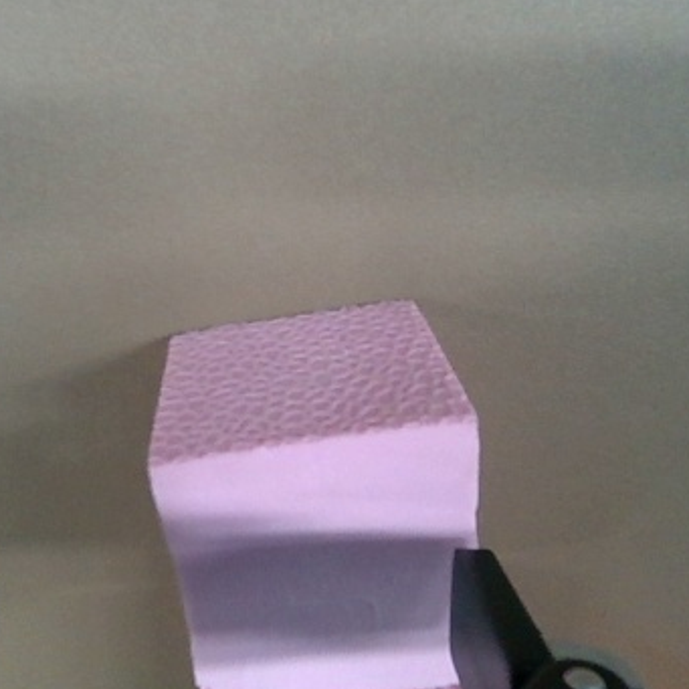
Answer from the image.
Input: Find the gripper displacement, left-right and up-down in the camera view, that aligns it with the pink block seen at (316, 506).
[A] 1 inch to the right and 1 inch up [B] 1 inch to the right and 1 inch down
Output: A
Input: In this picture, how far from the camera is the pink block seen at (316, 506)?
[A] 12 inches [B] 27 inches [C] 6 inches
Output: C
